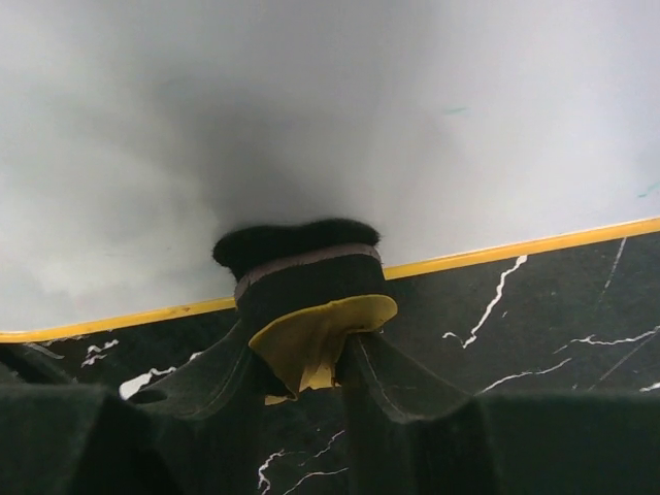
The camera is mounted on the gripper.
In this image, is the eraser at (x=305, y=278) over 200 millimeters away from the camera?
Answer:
no
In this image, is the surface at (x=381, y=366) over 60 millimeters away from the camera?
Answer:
yes
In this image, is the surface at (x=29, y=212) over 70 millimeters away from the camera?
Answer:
yes
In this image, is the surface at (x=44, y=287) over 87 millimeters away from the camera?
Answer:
yes
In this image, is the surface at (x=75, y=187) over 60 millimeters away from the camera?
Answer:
yes
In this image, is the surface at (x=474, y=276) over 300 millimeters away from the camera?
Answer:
no
